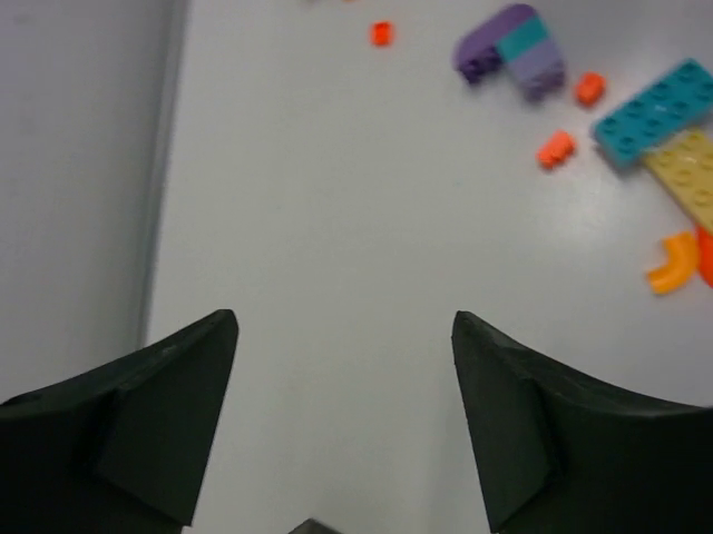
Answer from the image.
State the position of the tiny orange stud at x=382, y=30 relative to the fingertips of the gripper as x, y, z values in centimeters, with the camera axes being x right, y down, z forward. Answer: (2.6, -22.8, 22.7)
